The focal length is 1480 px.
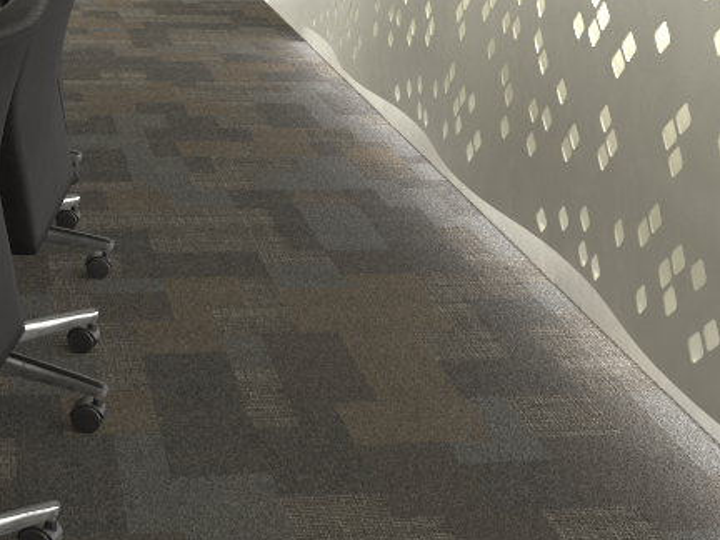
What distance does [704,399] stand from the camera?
2250 mm

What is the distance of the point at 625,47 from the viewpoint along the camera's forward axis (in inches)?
107

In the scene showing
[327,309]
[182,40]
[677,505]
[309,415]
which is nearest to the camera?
[677,505]

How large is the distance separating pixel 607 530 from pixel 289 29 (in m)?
4.03

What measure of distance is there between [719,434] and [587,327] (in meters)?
0.52

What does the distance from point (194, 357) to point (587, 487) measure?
761mm

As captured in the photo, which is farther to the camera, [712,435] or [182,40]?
[182,40]

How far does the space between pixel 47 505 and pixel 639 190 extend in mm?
1154

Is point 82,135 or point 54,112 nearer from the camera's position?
point 54,112

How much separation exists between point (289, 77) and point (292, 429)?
277 centimetres

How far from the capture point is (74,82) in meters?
4.70

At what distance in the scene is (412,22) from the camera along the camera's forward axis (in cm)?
415

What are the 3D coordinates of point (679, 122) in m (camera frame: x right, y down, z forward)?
(0.54, -0.25, 2.52)

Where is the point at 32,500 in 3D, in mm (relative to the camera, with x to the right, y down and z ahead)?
(-462, 326, 2076)

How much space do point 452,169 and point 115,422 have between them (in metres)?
1.39

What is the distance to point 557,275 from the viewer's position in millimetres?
3090

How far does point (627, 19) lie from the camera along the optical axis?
2.53 m

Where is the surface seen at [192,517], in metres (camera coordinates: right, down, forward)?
(-0.23, 0.35, 2.06)

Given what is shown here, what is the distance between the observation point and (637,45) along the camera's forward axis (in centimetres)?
250

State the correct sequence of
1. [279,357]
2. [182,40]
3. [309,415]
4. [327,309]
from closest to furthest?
[309,415] < [279,357] < [327,309] < [182,40]

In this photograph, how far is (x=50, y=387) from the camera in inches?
96.3

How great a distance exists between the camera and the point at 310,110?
451 centimetres

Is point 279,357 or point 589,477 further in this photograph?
point 279,357
